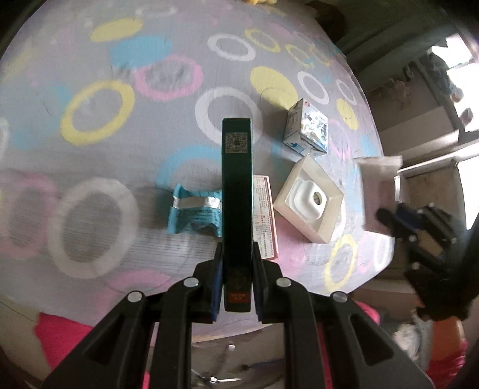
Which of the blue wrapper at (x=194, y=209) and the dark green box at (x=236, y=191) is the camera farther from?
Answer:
the blue wrapper
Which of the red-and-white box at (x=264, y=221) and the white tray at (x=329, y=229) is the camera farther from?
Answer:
the white tray
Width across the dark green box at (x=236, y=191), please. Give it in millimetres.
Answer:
approx. 16 mm
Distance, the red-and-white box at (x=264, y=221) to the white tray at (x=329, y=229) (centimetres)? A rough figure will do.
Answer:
approx. 12 cm
